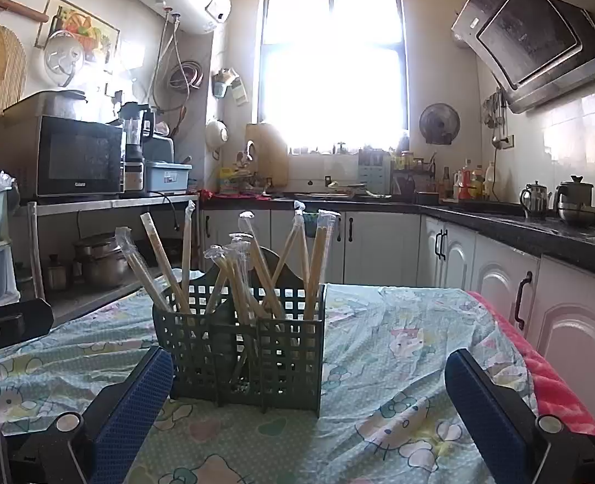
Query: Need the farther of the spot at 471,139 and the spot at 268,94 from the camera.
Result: spot at 268,94
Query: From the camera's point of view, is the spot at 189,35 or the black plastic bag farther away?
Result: not in frame
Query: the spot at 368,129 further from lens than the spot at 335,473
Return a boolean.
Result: true
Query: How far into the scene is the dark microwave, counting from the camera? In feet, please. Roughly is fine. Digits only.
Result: 3
